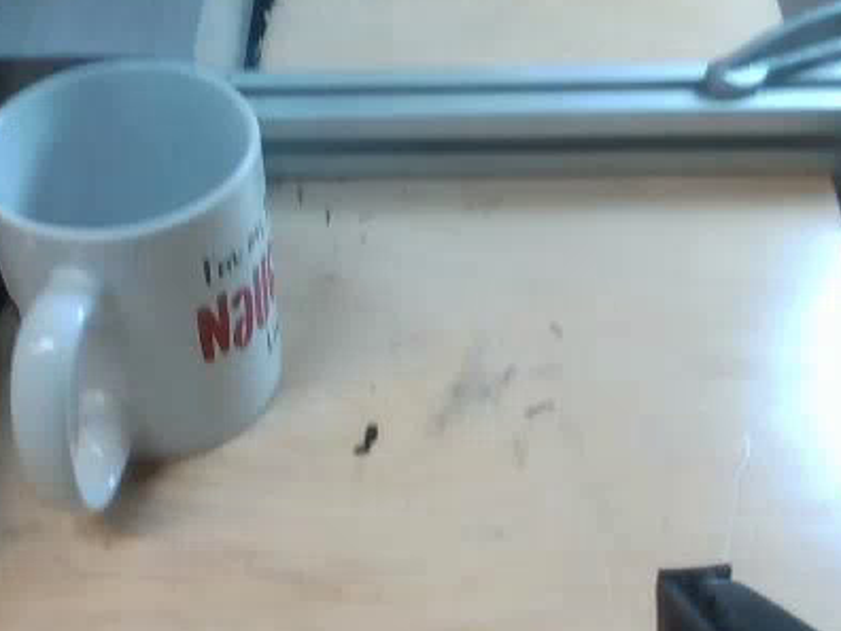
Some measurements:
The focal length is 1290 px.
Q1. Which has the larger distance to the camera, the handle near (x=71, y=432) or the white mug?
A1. white mug

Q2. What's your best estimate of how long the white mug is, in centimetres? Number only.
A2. 12.1

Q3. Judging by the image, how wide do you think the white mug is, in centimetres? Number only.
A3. 7.5

